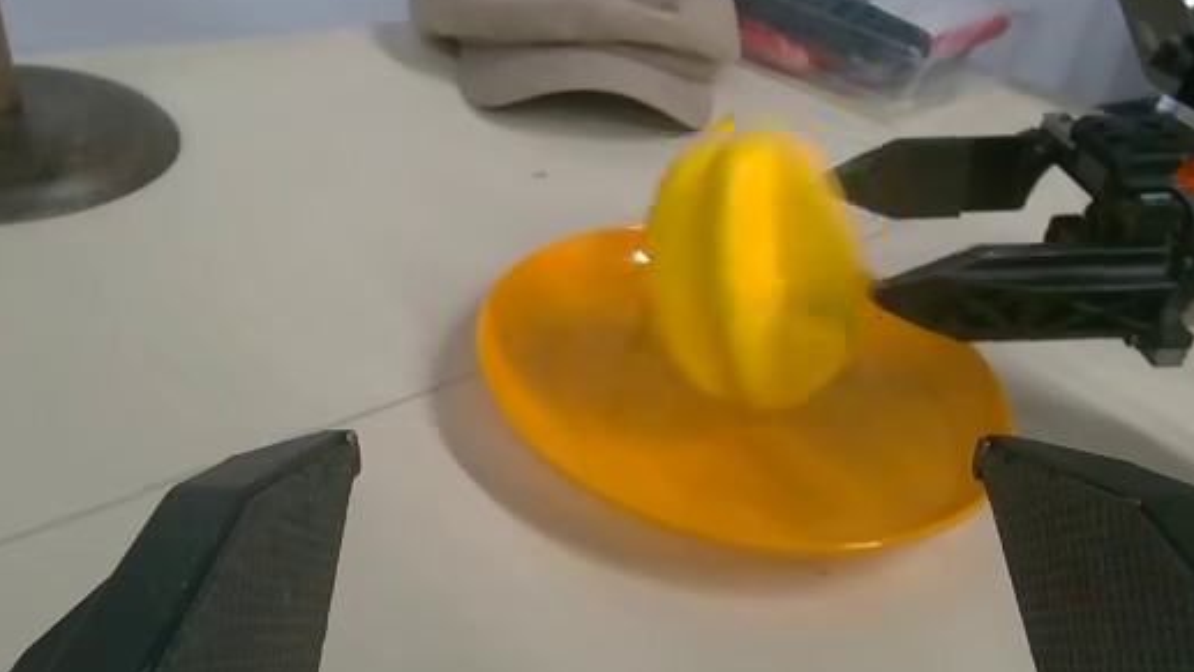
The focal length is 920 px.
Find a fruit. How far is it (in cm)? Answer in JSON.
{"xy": [751, 271], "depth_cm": 25.8}
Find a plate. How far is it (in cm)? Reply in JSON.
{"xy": [610, 428], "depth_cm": 30.7}
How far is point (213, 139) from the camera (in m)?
0.46
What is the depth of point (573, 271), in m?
0.37
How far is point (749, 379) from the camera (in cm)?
27.0
